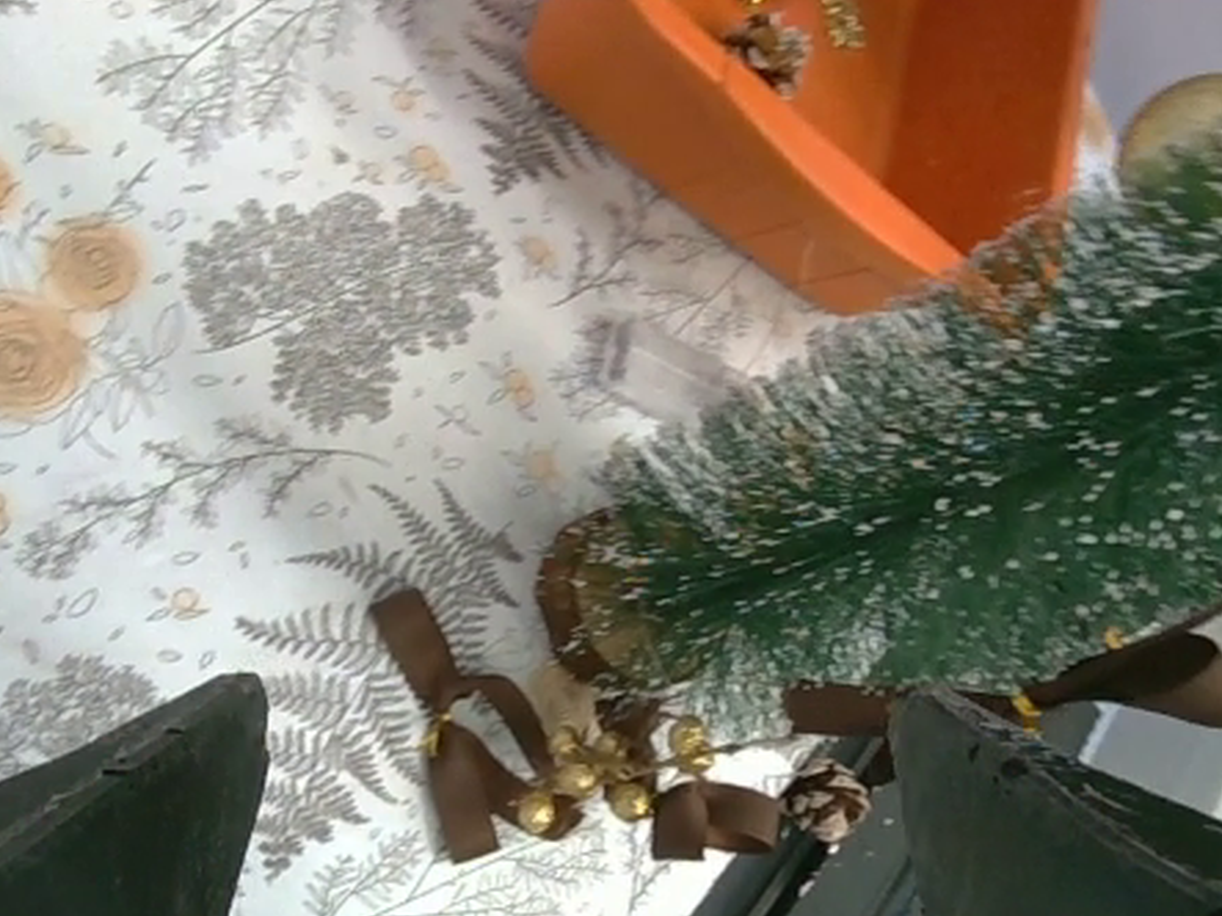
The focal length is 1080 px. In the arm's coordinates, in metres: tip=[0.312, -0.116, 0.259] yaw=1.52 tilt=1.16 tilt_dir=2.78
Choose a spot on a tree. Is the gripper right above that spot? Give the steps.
Tree: pixel (1193, 373)
Spot straight below the gripper: (140, 737)
Offset right in the image ≈ 0.109 m
Offset up in the image ≈ 0.062 m
Image right, in the arm's axes = (cos(yaw), sin(yaw)) = (cos(1.52), sin(1.52)) = (0.051, 0.999)
Image up, in the arm's axes = (-sin(yaw), cos(yaw)) = (-0.999, 0.051)
Move = offset right × image right + offset up × image up = 0.109 × (0.051, 0.999) + 0.062 × (-0.999, 0.051) = (-0.056, 0.112) m
Goal = tip + move = (0.312, -0.116) + (-0.056, 0.112) = (0.256, -0.004) m
Length of the move = √((-0.056)² + 0.112²) = 0.125 m
Lined up (within 0.02 m)? 0.125 ≥ 0.02, so no
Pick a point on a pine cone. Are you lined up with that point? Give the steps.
Pine cone: pixel (823, 801)
Spot straight below the gripper: (140, 737)
Offset right in the image ≈ 0.308 m
Offset up in the image ≈ -0.021 m
Image right, in the arm's axes = (cos(yaw), sin(yaw)) = (cos(1.52), sin(1.52)) = (0.051, 0.999)
Image up, in the arm's axes = (-sin(yaw), cos(yaw)) = (-0.999, 0.051)
Move = offset right × image right + offset up × image up = 0.308 × (0.051, 0.999) + (-0.021) × (-0.999, 0.051) = (0.037, 0.307) m
Goal = tip + move = (0.312, -0.116) + (0.037, 0.307) = (0.349, 0.191) m
Length of the move = √(0.037² + 0.307²) = 0.309 m
Lined up (within 0.02 m)? 0.309 ≥ 0.02, so no
